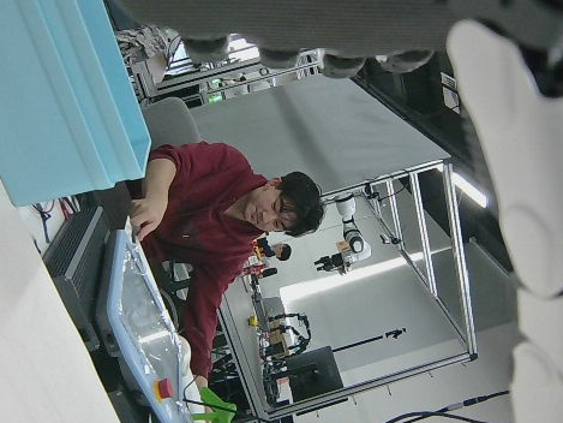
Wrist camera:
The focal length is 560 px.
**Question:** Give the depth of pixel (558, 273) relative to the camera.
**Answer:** 10.0 centimeters

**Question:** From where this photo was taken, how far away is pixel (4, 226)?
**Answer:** 55.4 centimeters

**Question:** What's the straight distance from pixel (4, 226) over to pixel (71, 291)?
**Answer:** 19.9 centimeters

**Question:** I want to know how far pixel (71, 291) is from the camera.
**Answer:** 73.2 centimeters

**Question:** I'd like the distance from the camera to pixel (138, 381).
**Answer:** 80.5 centimeters

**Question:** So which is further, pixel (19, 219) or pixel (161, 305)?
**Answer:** pixel (161, 305)

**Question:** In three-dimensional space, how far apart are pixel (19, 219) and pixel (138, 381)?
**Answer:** 32.6 centimeters

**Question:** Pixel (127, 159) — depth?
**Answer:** 58.9 centimeters

